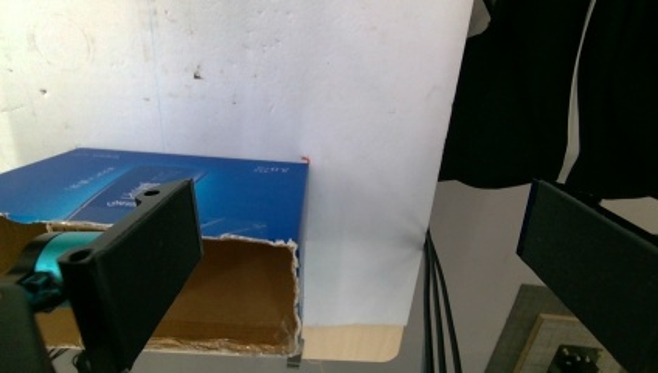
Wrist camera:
The point at [581, 177] appears at a camera distance of 17 inches.
From where the picture was taken, the point at [120, 67] is about 13 inches away.
In camera coordinates, the point at [627, 212] has a depth of 41 inches.
The distance between the camera and the point at [503, 202] comes out to 42 inches.
Looking through the camera, the point at [519, 331] is about 50 inches away.
The point at [640, 34] lies at roughly 13 inches from the camera.
